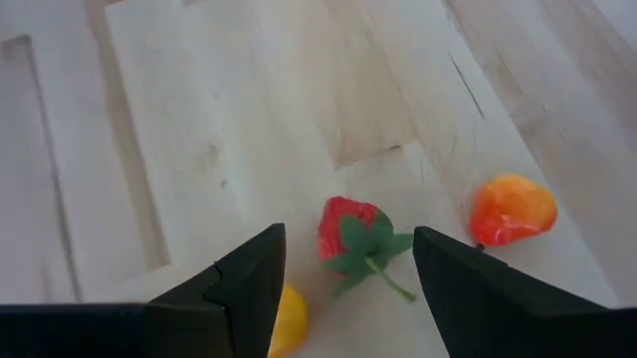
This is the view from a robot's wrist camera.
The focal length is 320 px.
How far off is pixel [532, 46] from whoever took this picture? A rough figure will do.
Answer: 0.17 meters
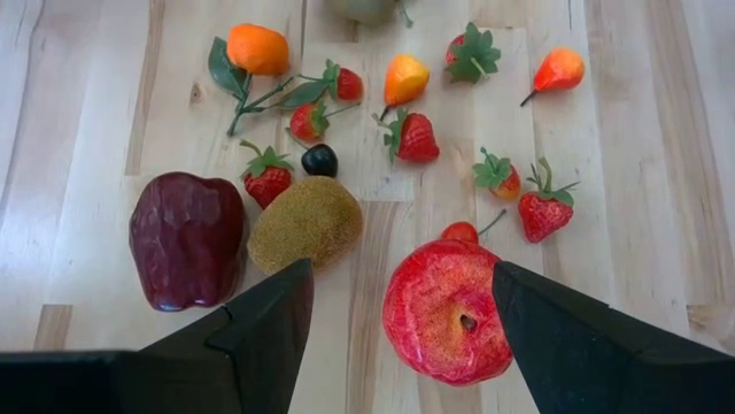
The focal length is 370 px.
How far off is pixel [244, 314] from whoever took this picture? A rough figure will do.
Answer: 0.07 meters
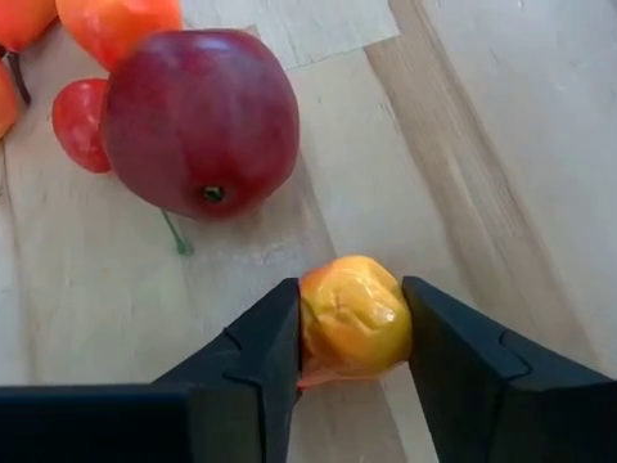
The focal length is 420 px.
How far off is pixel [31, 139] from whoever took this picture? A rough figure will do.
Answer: 0.13 meters
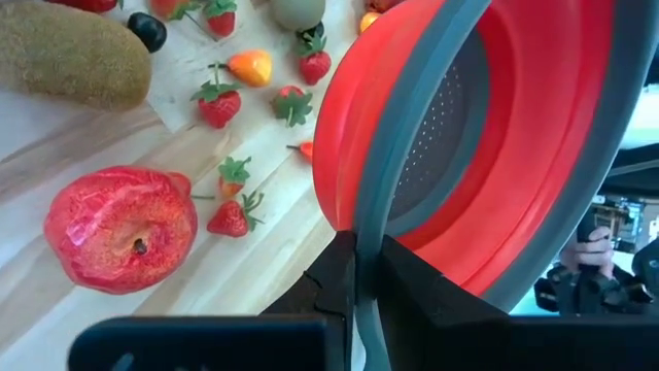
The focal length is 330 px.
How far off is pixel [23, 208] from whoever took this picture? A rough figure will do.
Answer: 0.20 meters
